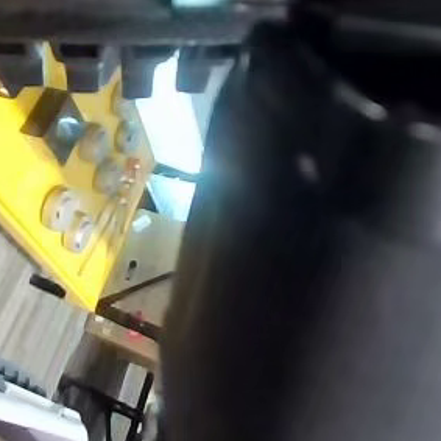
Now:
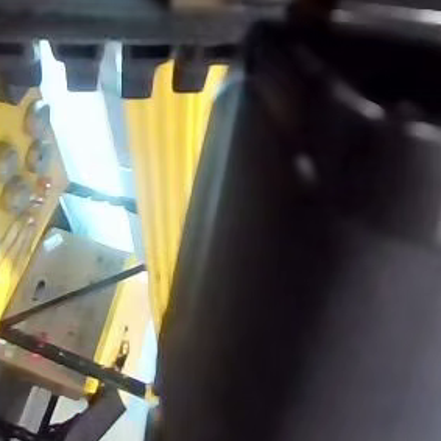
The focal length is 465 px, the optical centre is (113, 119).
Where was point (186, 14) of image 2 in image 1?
on the gripper
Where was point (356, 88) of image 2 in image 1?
on the gripper
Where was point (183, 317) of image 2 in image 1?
on the gripper
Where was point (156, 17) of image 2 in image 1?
on the gripper
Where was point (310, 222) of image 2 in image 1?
on the gripper
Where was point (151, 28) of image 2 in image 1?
on the gripper
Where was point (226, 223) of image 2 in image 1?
on the gripper
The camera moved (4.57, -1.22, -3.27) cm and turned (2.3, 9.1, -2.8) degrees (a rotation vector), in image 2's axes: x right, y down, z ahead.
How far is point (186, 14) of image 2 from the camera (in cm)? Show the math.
In image 1: it moves with the camera, so can't triangulate
Depth ≈ 6.3 cm
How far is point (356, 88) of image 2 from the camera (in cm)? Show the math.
In image 1: it moves with the camera, so can't triangulate
Depth ≈ 5.0 cm
